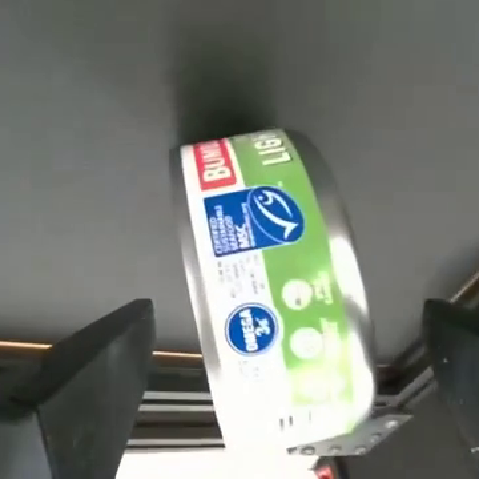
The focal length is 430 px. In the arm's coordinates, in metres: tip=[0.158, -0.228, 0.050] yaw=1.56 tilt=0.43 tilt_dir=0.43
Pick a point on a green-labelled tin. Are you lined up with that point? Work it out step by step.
Green-labelled tin: pixel (277, 288)
Spot straight below the gripper: (286, 315)
Gap right in the picture: about -0.003 m
Gap up in the picture: about 0.012 m
Picture right, in the arm's axes = (cos(yaw), sin(yaw)) = (cos(1.56), sin(1.56)) = (0.011, 1.000)
Picture up, in the arm's axes = (-sin(yaw), cos(yaw)) = (-1.000, 0.011)
Move = gap right * picture right + gap up * picture up = -0.003 * (0.011, 1.000) + 0.012 * (-1.000, 0.011) = (-0.012, -0.003) m
New position = tip + move = (0.158, -0.228) + (-0.012, -0.003) = (0.146, -0.231) m
Distance to move = sqrt((-0.012)^2 + (-0.003)^2) = 0.012 m
Lined up (within 0.02 m)? 0.012 < 0.02, so yes
